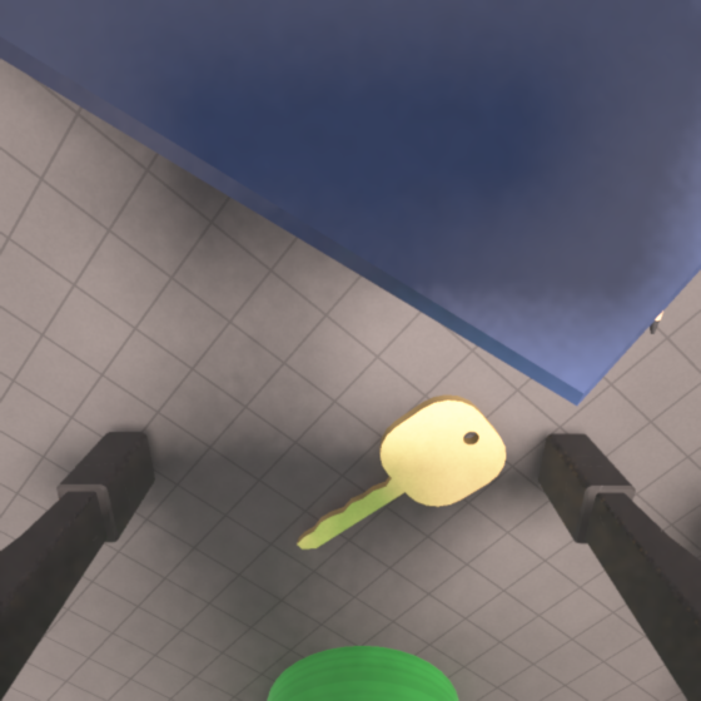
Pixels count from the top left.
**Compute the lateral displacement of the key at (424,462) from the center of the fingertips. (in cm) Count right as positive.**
+1.9

